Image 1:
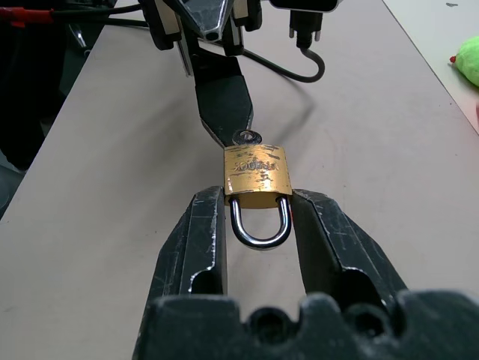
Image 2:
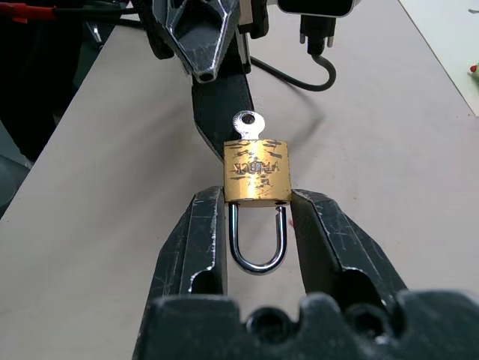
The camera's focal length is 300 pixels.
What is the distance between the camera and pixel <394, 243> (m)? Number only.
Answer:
0.212
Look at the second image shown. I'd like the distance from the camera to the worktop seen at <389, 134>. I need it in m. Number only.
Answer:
0.290
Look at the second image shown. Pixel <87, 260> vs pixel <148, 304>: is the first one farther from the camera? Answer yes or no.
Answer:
yes
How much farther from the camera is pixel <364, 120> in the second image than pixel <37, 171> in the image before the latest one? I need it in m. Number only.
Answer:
0.104
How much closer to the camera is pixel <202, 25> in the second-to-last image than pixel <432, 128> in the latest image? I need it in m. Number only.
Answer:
0.213
